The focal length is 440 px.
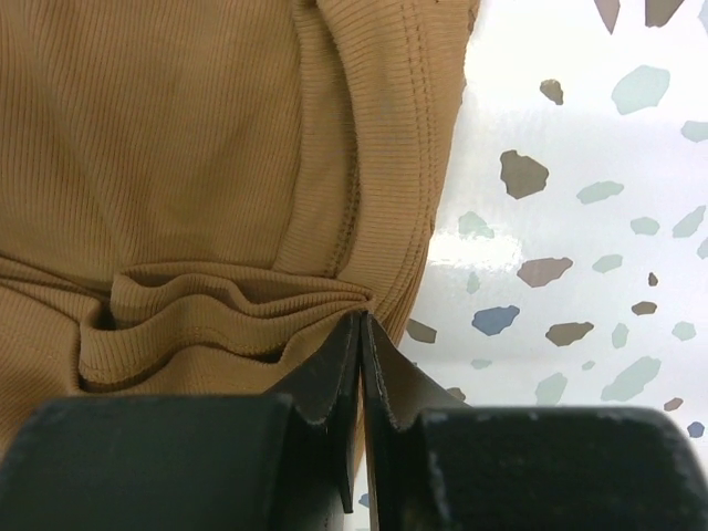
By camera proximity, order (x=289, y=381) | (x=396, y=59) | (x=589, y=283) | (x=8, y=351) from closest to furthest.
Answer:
(x=289, y=381)
(x=396, y=59)
(x=8, y=351)
(x=589, y=283)

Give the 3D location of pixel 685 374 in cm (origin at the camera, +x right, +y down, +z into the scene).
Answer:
(14.0, 4.4, 18.7)

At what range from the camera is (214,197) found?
0.144 metres

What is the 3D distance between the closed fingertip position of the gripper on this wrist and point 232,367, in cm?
4.7

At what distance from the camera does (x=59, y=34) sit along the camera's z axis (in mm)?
119

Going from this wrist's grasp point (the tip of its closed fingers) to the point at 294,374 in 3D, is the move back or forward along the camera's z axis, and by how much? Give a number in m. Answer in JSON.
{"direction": "back", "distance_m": 0.058}

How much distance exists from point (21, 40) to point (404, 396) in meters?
0.140

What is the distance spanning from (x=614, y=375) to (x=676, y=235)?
6.3 centimetres

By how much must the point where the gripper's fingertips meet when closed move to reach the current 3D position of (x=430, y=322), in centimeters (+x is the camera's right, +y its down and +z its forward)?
(2.8, 0.2, 2.2)

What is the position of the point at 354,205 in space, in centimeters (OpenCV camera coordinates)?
(-0.3, -2.2, 14.5)

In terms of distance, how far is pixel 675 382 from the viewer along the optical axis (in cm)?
18.8

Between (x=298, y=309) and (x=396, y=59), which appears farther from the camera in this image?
(x=298, y=309)

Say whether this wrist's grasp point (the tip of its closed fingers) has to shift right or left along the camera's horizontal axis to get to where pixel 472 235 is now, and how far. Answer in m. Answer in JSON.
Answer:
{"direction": "right", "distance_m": 0.042}

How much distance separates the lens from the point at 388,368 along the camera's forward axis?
94 mm

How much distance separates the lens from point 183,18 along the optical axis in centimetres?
12.4

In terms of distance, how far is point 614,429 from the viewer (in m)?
0.032

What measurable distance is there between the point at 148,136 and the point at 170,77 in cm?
1.9

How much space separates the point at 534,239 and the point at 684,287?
0.223 feet

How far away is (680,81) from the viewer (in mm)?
145

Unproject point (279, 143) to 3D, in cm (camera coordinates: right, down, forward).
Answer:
(-2.7, -4.2, 14.0)

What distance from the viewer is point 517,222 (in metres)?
0.159

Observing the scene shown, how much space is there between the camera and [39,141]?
131 mm

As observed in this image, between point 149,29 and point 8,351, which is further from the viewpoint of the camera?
point 8,351

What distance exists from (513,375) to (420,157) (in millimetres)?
105

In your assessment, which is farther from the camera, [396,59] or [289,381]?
[396,59]

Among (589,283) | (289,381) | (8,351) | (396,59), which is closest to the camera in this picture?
(289,381)

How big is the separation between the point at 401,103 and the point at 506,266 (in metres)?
0.077
